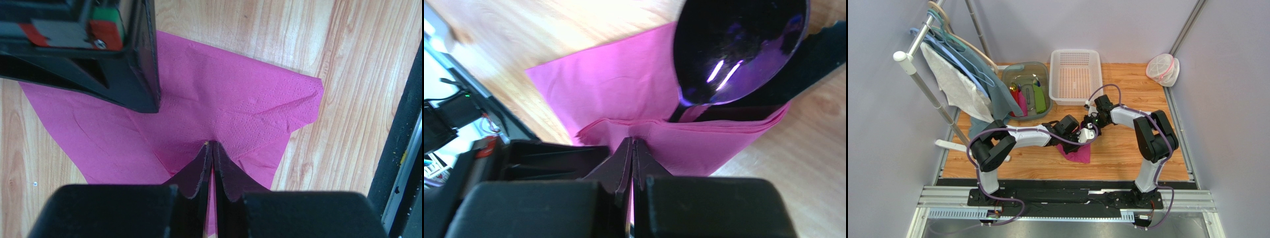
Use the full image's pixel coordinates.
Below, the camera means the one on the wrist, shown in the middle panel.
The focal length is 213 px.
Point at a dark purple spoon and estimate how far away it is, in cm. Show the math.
Pixel: (738, 45)
Edge pixels: (674, 61), (788, 61)
Apparent size = 788 − 674 = 114 px
Actual size ≈ 4.0 cm
Distance = focal length × actual size / apparent size = 213 × 4.0 / 114 = 7.5 cm
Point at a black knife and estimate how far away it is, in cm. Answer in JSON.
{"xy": [815, 49], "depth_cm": 6.4}
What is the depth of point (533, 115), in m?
0.30
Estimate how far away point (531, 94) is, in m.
0.25
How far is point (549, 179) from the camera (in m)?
0.16
